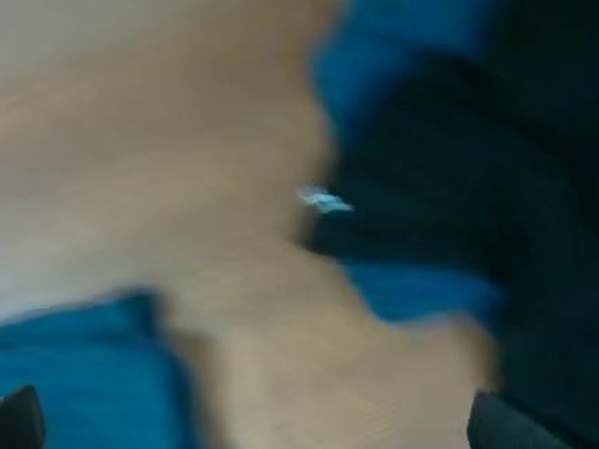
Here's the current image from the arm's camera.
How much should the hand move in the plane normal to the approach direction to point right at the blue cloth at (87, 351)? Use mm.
Shift 126 millimetres to the left and 125 millimetres down.
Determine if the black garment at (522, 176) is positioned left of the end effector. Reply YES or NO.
NO
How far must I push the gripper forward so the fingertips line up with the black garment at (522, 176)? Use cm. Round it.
Estimated 20 centimetres.
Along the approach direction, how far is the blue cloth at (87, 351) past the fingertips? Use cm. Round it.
Close to 18 centimetres.
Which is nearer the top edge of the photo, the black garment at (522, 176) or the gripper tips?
The black garment at (522, 176) is closer to the top edge than the gripper tips.
